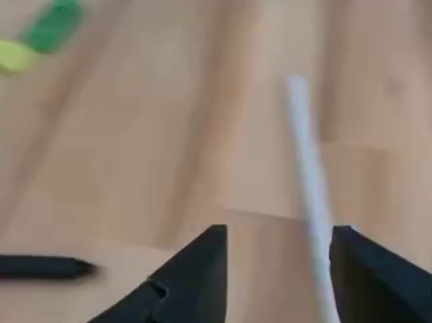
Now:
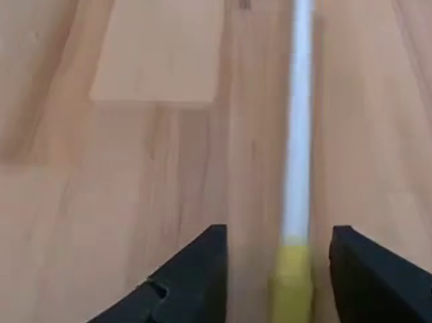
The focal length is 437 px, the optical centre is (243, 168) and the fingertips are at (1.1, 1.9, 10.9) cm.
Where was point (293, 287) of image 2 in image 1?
out of view
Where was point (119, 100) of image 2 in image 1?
[239, 210]
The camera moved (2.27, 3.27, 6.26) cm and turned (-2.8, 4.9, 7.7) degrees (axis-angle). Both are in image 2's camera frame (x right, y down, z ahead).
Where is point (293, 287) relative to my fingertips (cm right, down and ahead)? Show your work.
Same point in image 1: out of view, so can't triangulate
Estimated depth ~ 10.1 cm
Right of the camera = (x - centre x) * depth / focal length = (293 - 243) * 10.1 / 437 = 1.2 cm
Down from the camera = (y - centre y) * depth / focal length = (287 - 168) * 10.1 / 437 = 2.8 cm
From the fingertips = (right, down, depth) - fingertips = (1.2, 2.8, 10.1) - (1.1, 1.9, 10.9) = (0.1, 0.9, -0.8) cm
Between the fingers? yes
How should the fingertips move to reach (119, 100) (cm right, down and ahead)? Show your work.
Same point in image 1: (239, 210)
Lens distortion: small
With the camera's turn undone = (239, 210) rotated by (2.8, -4.9, -7.7) degrees = (206, 191)
Parallax in y = 191 - 100 = 91 px
Pixels from centre = 191 - 168 = 23 px
Depth = (focal length * move down - pixels from centre * move ahead) / parallax = (437 * 3.27 - 23 * 6.26) / 91 = (1428.99 - 143.98) / 91 = 1285.01 / 91 = 14.1 cm
Right of the camera = (x - centre x) * depth / focal length = (119 - 243) * 14.1 / 437 = -4.0 cm
Down from the camera = (y - centre y) * depth / focal length = (100 - 168) * 14.1 / 437 = -2.2 cm
From the fingertips = (right, down, depth) - fingertips = (-4.0, -2.2, 14.1) - (1.1, 1.9, 10.9) = (-5.1, -4.1, 3.2) cm
Between the fingers? no
